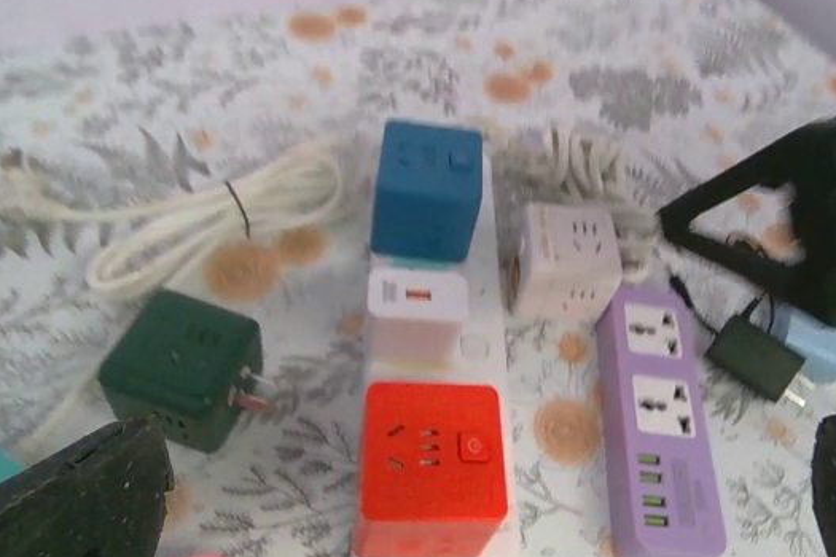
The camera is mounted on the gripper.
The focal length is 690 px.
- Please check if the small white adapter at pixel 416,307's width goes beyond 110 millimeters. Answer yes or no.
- no
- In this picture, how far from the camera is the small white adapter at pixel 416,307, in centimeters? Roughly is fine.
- 34 centimeters
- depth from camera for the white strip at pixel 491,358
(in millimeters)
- 389 millimeters
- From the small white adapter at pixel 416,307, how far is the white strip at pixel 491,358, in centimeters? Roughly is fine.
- 7 centimeters
